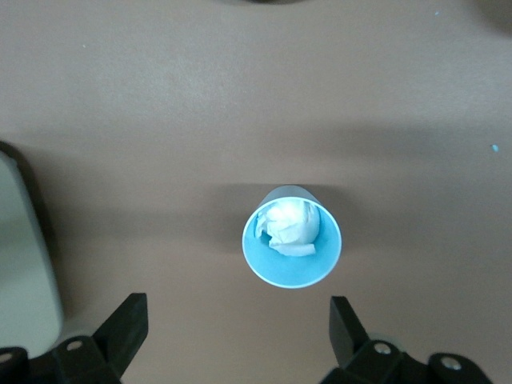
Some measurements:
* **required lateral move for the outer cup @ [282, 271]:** right
